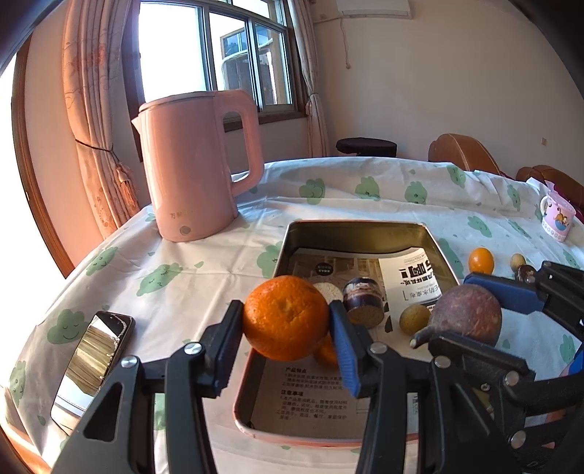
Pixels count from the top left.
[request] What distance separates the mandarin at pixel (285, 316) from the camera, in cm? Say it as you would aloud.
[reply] Ten centimetres
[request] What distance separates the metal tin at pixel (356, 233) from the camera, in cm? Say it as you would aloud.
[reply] Twenty-three centimetres
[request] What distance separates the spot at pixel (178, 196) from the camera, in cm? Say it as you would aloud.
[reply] Twenty-eight centimetres
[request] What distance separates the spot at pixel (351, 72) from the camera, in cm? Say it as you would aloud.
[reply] One hundred seventy-seven centimetres
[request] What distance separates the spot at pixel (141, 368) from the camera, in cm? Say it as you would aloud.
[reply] Six centimetres
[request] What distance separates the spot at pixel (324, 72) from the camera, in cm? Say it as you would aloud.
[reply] One hundred eighty-nine centimetres
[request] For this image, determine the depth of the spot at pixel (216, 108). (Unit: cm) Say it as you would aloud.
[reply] Twenty-six centimetres
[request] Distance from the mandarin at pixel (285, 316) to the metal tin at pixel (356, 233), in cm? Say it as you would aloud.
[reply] Sixteen centimetres
